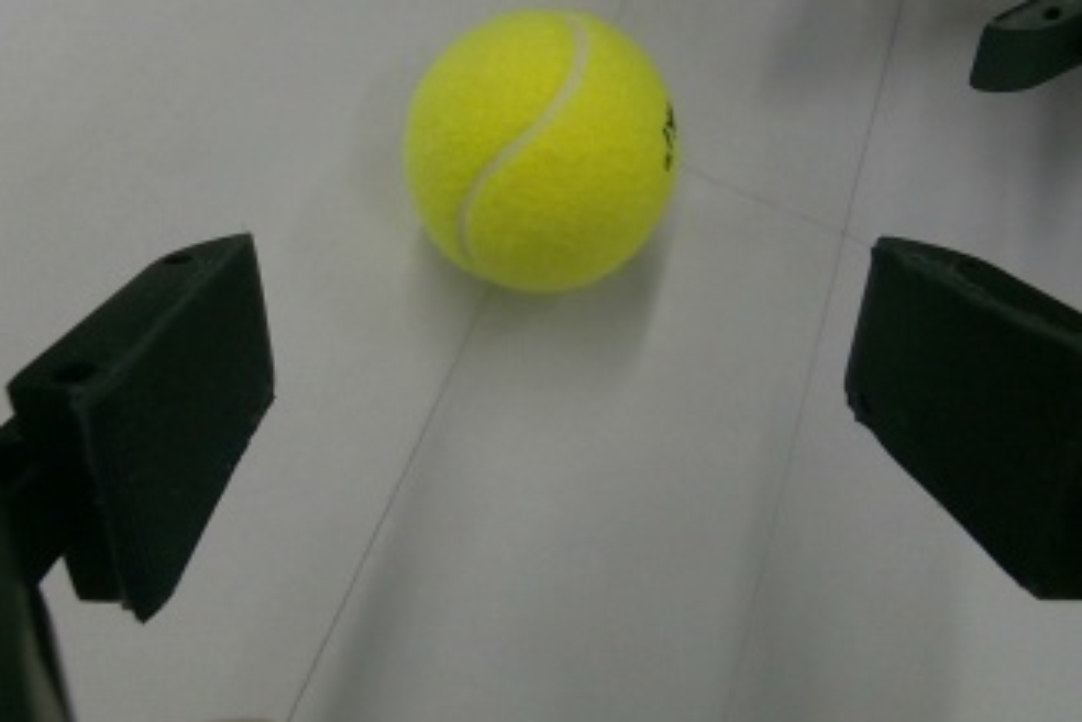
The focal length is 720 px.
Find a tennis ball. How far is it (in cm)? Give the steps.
Location: (542, 113)
Opposite edges: (541, 11), (541, 291)
Size in the image = 291 - 11 = 280 px
Physical size ≈ 6.2 cm
Distance = focal length · physical size / size in the image = 720 · 6.2 / 280 = 15.9 cm
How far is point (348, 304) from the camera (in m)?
0.192
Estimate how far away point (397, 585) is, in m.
0.167
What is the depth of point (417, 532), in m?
0.172
